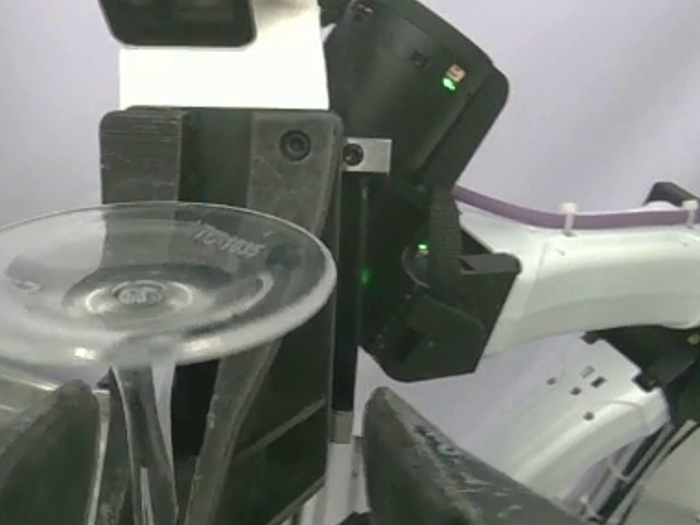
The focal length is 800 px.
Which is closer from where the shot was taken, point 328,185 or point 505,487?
point 505,487

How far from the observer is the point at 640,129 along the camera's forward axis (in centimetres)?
66.4

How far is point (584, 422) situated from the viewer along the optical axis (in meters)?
0.500

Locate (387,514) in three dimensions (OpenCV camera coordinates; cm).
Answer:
(0.5, 3.4, 10.6)

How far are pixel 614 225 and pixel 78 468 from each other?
35.9cm

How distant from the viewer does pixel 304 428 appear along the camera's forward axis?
8.03 inches

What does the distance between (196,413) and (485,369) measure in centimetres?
61.9

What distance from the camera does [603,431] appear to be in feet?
1.630

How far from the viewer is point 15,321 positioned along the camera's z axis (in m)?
0.113

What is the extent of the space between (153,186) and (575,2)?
1.671 ft

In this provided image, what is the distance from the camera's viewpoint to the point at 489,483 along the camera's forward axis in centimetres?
9.9

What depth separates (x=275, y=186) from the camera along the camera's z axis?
19.6 cm

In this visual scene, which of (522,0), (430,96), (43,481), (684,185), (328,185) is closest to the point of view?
(43,481)

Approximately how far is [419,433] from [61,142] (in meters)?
0.654

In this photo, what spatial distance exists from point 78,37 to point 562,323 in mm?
469

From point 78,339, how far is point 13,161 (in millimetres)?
664

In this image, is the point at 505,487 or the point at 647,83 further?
the point at 647,83

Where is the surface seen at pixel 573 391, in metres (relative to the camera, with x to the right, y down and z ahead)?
(0.139, 0.082, 0.514)

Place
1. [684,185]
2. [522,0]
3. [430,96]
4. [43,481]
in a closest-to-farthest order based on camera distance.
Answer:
[43,481] < [430,96] < [522,0] < [684,185]

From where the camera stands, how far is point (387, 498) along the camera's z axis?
106 mm

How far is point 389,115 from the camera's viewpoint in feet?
0.961

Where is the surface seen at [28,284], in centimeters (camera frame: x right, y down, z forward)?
(-5.2, 0.4, 12.4)

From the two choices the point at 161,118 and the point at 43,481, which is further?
the point at 161,118
